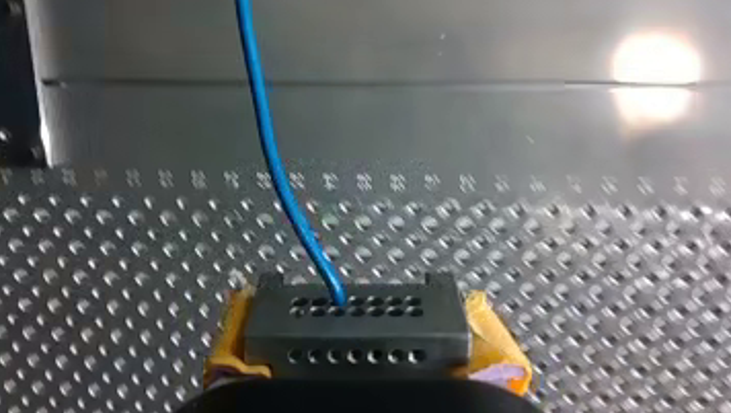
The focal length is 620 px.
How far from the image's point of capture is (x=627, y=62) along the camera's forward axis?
34.3 centimetres

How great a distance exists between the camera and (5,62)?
35.3 centimetres

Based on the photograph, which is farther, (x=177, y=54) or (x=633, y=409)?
(x=633, y=409)

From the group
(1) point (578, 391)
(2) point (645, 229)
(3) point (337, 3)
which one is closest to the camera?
(3) point (337, 3)

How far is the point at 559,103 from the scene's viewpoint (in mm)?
350

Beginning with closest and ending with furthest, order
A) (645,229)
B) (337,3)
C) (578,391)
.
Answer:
(337,3) < (645,229) < (578,391)

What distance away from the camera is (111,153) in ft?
1.207

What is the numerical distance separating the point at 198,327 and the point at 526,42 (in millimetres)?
262

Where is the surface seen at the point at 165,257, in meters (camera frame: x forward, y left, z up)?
(0.383, 0.125, -0.032)

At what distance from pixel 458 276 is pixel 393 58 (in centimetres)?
13.5

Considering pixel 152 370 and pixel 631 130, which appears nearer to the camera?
pixel 631 130

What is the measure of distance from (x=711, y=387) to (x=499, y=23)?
258 mm

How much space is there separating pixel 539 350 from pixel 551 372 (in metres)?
0.018

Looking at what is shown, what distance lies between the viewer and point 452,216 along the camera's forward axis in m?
0.368

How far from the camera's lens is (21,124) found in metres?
0.361

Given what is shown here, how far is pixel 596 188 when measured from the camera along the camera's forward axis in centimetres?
36.1

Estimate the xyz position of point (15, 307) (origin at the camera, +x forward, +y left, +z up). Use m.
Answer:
(0.395, 0.228, -0.065)

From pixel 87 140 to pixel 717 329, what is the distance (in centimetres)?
39.5

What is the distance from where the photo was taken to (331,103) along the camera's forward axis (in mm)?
355

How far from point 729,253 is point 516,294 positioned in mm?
123

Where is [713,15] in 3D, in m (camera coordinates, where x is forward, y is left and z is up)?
(0.335, -0.183, 0.100)

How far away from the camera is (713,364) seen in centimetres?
38.4

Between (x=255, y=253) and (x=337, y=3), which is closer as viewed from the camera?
(x=337, y=3)
